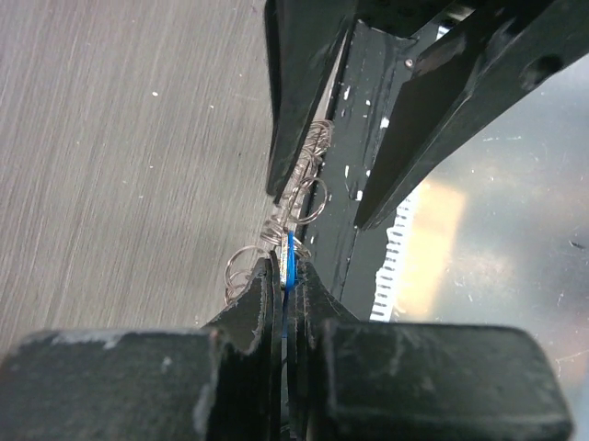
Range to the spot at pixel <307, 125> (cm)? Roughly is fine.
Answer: about 12 centimetres
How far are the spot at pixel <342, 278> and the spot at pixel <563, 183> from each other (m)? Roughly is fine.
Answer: about 0.34 metres
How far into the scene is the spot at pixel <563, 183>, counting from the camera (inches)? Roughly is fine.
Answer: about 19 inches
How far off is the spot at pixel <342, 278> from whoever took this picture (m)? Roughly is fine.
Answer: about 0.43 metres
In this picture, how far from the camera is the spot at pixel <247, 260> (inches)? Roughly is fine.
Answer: about 16 inches
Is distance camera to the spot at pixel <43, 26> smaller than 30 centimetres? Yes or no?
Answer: no
